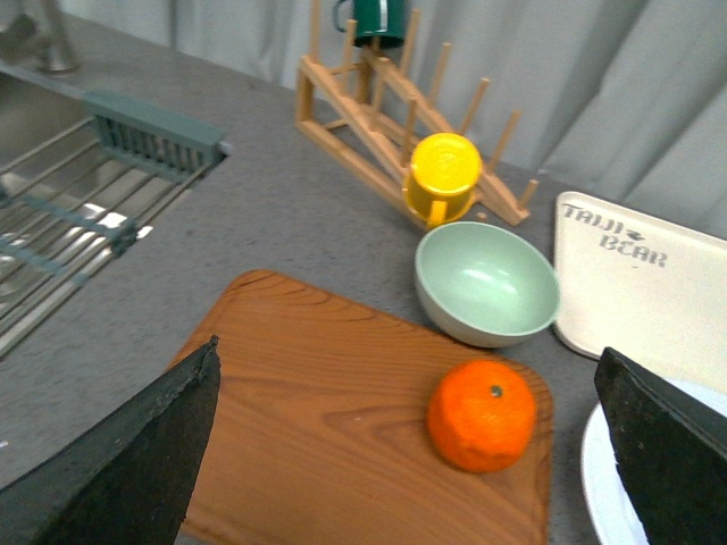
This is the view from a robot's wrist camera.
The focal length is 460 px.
> How far must the fingertips go to be at the plate at pixel column 596, row 464? [cm]
30.7 centimeters.
> Please say if the orange at pixel column 483, row 409 is on the left or right of the tool.
Right.
> Give the up/down error between the gripper's forward axis and the orange at pixel column 483, row 409, measured in the wrist camera view. [cm]
15.3 centimeters down.
> How far must the end effector move forward until its tips are level with the orange at pixel column 483, row 409? [cm]
13.3 centimeters.
